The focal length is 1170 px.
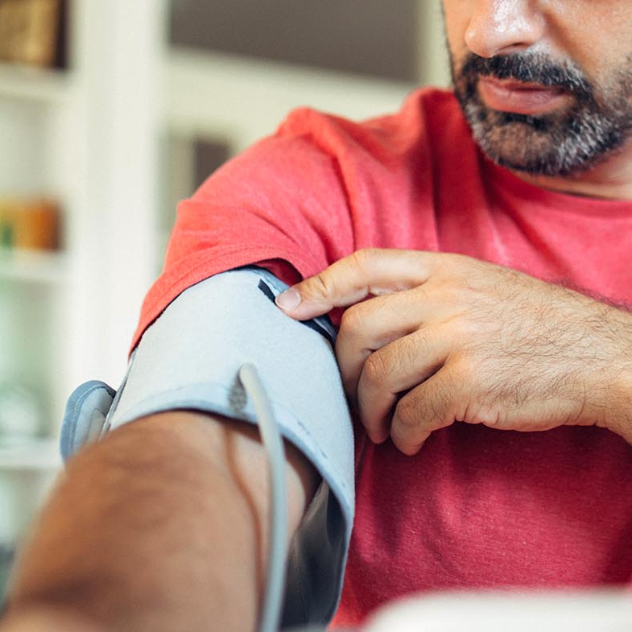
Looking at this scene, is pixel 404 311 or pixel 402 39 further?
pixel 402 39

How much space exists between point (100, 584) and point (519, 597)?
0.18 meters

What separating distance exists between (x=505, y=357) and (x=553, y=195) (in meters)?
0.35

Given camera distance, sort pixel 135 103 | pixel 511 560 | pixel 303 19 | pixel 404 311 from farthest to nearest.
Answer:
pixel 303 19 → pixel 135 103 → pixel 511 560 → pixel 404 311

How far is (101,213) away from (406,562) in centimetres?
261

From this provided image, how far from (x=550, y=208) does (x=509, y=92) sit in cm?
13

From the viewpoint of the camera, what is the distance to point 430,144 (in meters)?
1.20

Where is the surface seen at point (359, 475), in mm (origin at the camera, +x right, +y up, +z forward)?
(37, -136, 1009)

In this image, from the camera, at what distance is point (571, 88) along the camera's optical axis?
1093 millimetres

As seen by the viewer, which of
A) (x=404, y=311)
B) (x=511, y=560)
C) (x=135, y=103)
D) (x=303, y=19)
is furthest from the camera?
(x=303, y=19)

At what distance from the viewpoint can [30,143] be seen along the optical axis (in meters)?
3.68

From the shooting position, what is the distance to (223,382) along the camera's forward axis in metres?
0.68

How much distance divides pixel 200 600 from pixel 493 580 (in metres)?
0.58

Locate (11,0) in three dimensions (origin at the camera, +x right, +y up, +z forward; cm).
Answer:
(-90, 94, 351)

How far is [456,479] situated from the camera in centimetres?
101

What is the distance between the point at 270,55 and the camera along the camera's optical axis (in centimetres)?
455

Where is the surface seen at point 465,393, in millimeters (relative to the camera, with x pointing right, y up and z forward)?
(108, -56, 844)

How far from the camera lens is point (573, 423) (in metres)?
0.94

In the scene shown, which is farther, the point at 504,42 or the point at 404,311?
the point at 504,42

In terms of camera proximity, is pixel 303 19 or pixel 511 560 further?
pixel 303 19

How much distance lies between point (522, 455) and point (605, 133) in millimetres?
325

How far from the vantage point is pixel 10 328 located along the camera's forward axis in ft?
11.6

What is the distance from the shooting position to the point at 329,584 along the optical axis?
2.31 ft
